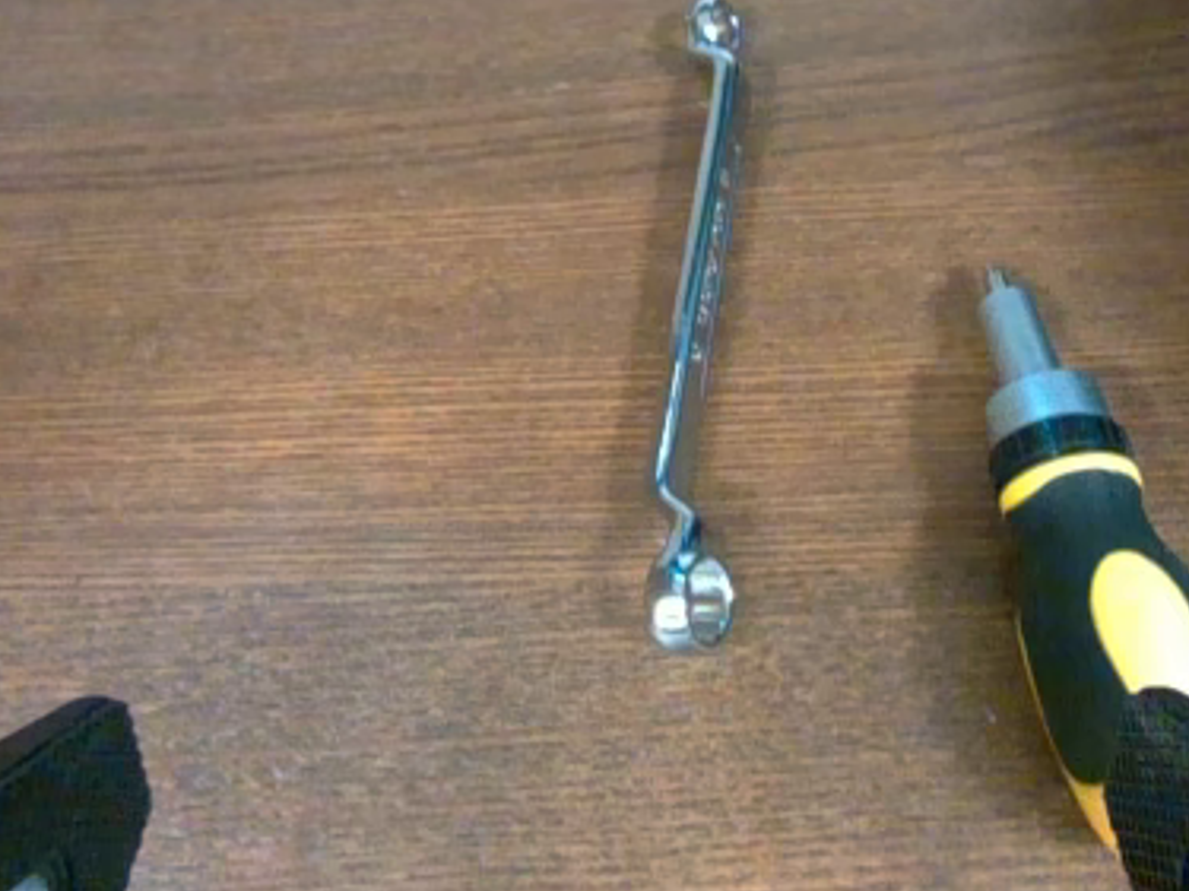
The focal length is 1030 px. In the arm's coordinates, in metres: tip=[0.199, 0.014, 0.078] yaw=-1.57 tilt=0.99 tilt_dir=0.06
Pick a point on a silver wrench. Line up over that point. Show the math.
Silver wrench: at (689, 594)
Where the gripper would land: (671, 859)
Error right in the image ~ 0.004 m
Error up in the image ~ 0.046 m
Image right, in the arm's axes = (cos(yaw), sin(yaw)) = (cos(-1.57), sin(-1.57)) = (0.001, -1.000)
Image up, in the arm's axes = (-sin(yaw), cos(yaw)) = (1.000, 0.001)
Move = error right * image right + error up * image up = 0.004 * (0.001, -1.000) + 0.046 * (1.000, 0.001) = (0.046, -0.004) m
Goal = tip + move = (0.199, 0.014) + (0.046, -0.004) = (0.245, 0.010) m
Distance to move = sqrt(0.046**2 + (-0.004)**2) = 0.046 m
Lined up before the move (within 0.02 m)? 0.046 >= 0.02, so no
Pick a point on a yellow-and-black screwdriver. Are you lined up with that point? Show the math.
Yellow-and-black screwdriver: at (1120, 635)
Where the gripper would land: (671, 859)
Error right in the image ~ 0.071 m
Error up in the image ~ 0.029 m
Image right, in the arm's axes = (cos(yaw), sin(yaw)) = (cos(-1.57), sin(-1.57)) = (0.001, -1.000)
Image up, in the arm's axes = (-sin(yaw), cos(yaw)) = (1.000, 0.001)
Move = error right * image right + error up * image up = 0.071 * (0.001, -1.000) + 0.029 * (1.000, 0.001) = (0.029, -0.071) m
Goal = tip + move = (0.199, 0.014) + (0.029, -0.071) = (0.228, -0.057) m
Distance to move = sqrt(0.029**2 + (-0.071)**2) = 0.077 m
Lined up (within 0.02 m)? 0.077 >= 0.02, so no
